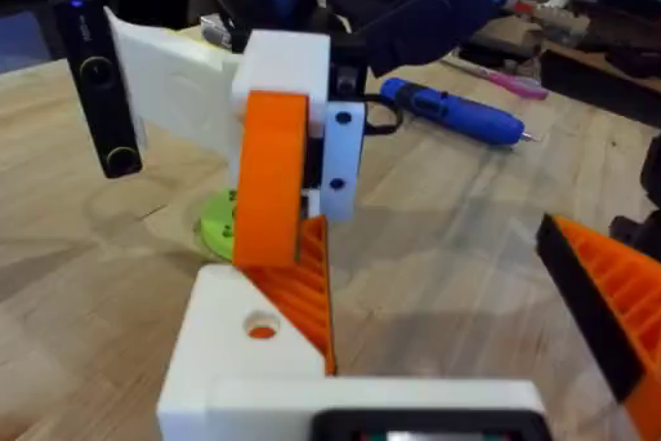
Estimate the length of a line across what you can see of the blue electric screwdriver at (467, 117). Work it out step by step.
Actual size ≈ 23.5 cm
Endpoints: (382, 89), (535, 140)
Size in pixels = √((535 - 382)² + (140 - 89)²) = 161 px
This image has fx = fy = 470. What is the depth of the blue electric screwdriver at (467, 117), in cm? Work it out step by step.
Distance = focal length × actual size / size in pixels = 470 × 23.5 / 161 = 68.6 cm
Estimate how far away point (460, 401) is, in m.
0.080
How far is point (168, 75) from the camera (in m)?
0.269
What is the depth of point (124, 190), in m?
0.436
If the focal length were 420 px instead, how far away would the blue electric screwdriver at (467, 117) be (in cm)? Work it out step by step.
Distance = focal length × actual size / size in pixels = 420 × 23.5 / 161 = 61.3 cm
